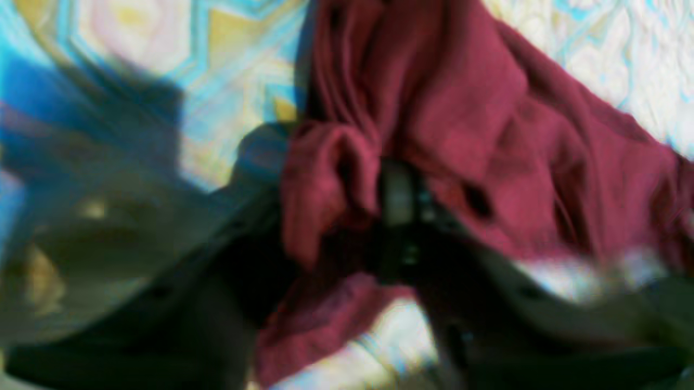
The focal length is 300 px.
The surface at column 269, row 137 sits 95mm from the camera.
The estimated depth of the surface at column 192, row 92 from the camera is 81mm.
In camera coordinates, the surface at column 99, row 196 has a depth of 78mm.
